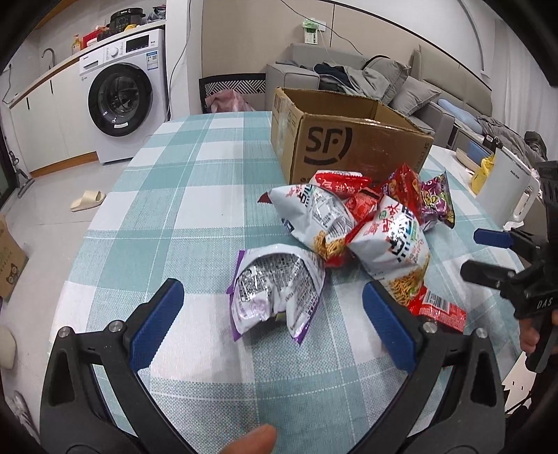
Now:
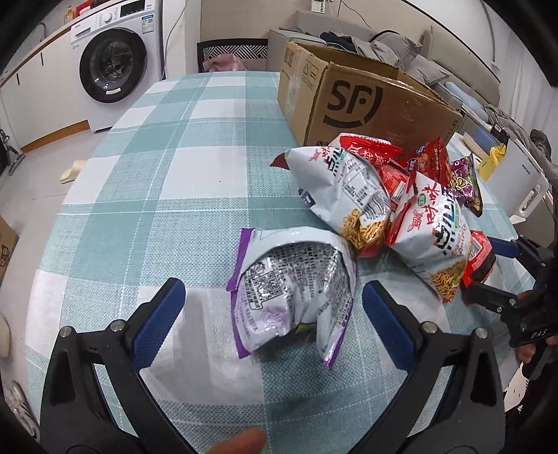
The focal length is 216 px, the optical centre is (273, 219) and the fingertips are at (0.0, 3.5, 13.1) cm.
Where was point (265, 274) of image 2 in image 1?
[252, 277]
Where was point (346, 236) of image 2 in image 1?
[316, 251]
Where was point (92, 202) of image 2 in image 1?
[116, 229]
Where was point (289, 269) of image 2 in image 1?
[269, 274]
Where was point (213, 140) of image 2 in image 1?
[217, 179]
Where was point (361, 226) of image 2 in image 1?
[326, 243]
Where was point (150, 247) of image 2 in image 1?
[168, 265]
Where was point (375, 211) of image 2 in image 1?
[337, 231]
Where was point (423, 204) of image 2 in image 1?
[383, 217]
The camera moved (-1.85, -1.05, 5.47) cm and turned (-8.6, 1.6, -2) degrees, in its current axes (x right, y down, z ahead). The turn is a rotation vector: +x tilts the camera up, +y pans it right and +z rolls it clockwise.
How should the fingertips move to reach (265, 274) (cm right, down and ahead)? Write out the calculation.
Match in image 1: (252, 277)
Lens distortion: small
With the camera's turn undone = (252, 277) rotated by (8.6, -1.6, 2) degrees = (245, 243)
Disparity in y = 243 - 274 = -31 px
Pixels from centre = 243 - 219 = 24 px
Depth = (focal length × move down - pixels from centre × move ahead) / disparity = (216 × (-1.05) - 24 × 5.47) / (-31) = (-226.8 - 131.28) / (-31) = -358.08 / (-31) = 11.6 cm
Right of the camera = (x - centre x) × depth / focal length = (265 - 273) × 11.6 / 216 = -0.4 cm
Down from the camera = (y - centre y) × depth / focal length = (274 - 219) × 11.6 / 216 = 3.0 cm
From the fingertips = (right, down, depth) - fingertips = (-0.4, 3.0, 11.6) - (0.0, 3.5, 13.1) = (-0.4, -0.5, -1.5) cm
Would closing now pinch that exact spot? yes
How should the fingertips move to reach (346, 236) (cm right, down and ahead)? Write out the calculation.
Match in image 1: (316, 251)
Lens distortion: small
With the camera's turn undone = (316, 251) rotated by (8.6, -1.6, 2) degrees = (309, 220)
Disparity in x = 309 - 346 = -37 px
Pixels from centre = 309 - 273 = 36 px
Depth = (focal length × move right - pixels from centre × move ahead) / disparity = (216 × (-1.85) - 36 × 5.47) / (-37) = (-399.6 - 196.92) / (-37) = -596.52 / (-37) = 16.1 cm
Right of the camera ≈ 5.7 cm
Down from the camera ≈ 1.3 cm
From the fingertips = (right, down, depth) - fingertips = (5.7, 1.3, 16.1) - (0.0, 3.5, 13.1) = (5.7, -2.2, 3.0) cm
Would closing now pinch that exact spot? no
